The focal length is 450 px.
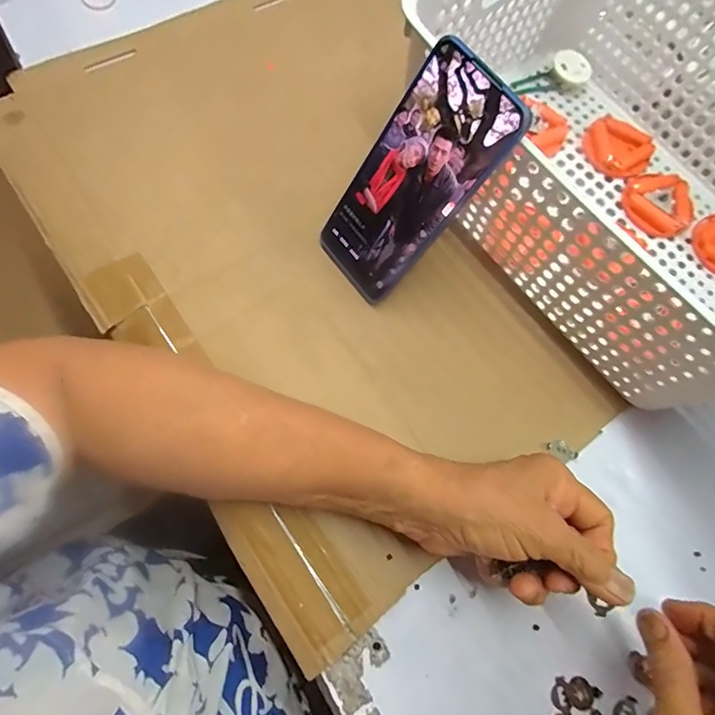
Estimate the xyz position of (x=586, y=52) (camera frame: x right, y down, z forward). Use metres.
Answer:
(0.224, -0.298, 0.443)

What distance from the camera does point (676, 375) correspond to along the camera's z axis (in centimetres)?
29.3

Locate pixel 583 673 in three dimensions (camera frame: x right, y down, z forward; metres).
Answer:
(0.148, 0.207, 0.297)

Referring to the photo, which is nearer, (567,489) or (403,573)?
(567,489)

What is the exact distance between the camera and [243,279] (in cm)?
36.2

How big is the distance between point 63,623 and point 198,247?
263 millimetres

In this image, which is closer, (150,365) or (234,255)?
(150,365)

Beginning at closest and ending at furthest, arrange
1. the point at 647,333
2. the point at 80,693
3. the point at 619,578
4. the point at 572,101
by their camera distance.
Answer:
the point at 80,693, the point at 619,578, the point at 647,333, the point at 572,101

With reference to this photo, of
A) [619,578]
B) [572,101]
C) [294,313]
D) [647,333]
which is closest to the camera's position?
[619,578]

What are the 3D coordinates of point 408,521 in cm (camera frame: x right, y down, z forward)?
(2.9, 9.4, 25.9)

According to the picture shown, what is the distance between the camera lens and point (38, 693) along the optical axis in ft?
0.631

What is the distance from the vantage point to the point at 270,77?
432 mm

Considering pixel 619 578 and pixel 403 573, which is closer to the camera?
pixel 619 578

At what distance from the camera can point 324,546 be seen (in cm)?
30.4

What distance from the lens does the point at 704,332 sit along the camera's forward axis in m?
0.256

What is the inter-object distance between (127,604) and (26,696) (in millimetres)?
73

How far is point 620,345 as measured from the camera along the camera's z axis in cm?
31.9

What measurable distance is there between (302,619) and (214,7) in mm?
545

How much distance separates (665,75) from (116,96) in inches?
19.37

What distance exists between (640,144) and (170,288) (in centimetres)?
44.1

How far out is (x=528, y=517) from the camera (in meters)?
0.237

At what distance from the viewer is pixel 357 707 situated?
0.913 feet

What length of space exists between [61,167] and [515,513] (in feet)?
1.405
